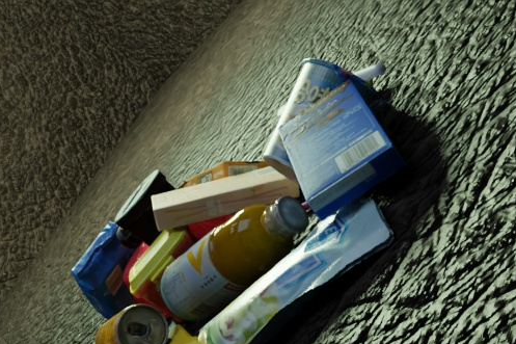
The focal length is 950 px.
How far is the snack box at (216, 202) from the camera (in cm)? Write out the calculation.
Edges: (154, 216), (295, 182)
Real size ≈ 16.0 cm
Apparent size = sqrt((295 - 154)^2 + (216 - 182)^2) = 145 px
Distance from the camera = focal length * real size / apparent size = 950 * 16.0 / 145 = 104.8 cm
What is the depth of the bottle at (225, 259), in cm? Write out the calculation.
Edges: (167, 310), (300, 200)
Real size ≈ 16.7 cm
Apparent size = sqrt((300 - 167)^2 + (310 - 200)^2) = 173 px
Distance from the camera = focal length * real size / apparent size = 950 * 16.7 / 173 = 91.7 cm
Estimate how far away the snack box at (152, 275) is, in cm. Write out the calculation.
Edges: (185, 228), (174, 320)
Real size ≈ 10.1 cm
Apparent size = sqrt((185 - 174)^2 + (320 - 228)^2) = 93 px
Distance from the camera = focal length * real size / apparent size = 950 * 10.1 / 93 = 103.2 cm
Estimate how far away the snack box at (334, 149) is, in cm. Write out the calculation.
Edges: (297, 182), (382, 127)
Real size ≈ 9.0 cm
Apparent size = sqrt((382 - 297)^2 + (182 - 127)^2) = 101 px
Distance from the camera = focal length * real size / apparent size = 950 * 9.0 / 101 = 84.7 cm
